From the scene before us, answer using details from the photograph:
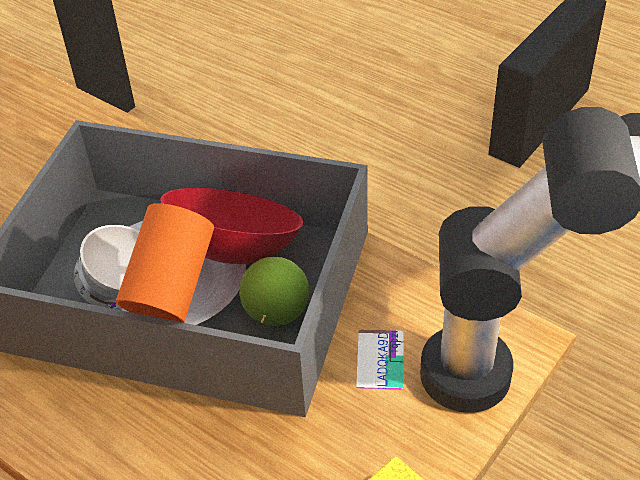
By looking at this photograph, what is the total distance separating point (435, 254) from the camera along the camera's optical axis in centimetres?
220.0

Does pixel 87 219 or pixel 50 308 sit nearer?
pixel 50 308

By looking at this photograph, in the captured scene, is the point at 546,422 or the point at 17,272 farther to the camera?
the point at 546,422

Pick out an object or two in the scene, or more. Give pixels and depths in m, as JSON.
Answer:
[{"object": "mug", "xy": [165, 262], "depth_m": 0.997}, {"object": "bowl", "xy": [241, 219], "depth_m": 1.258}]

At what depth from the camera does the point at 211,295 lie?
1194 millimetres

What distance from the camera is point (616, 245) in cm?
219.8

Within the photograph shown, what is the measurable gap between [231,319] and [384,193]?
122.1 cm

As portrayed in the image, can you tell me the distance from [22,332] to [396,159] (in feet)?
4.797

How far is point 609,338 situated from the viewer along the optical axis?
2014mm

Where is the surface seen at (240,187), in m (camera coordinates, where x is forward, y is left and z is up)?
(1.267, 0.106, 0.070)

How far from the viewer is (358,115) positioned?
2.563 metres

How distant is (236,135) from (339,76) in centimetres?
36.9

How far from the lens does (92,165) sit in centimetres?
131.6

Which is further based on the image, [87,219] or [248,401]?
[87,219]

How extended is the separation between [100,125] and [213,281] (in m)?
0.261

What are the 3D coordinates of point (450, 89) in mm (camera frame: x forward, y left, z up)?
(2626, -359, 414)

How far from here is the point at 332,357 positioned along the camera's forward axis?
1134mm

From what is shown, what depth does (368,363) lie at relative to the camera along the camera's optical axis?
3.690 ft
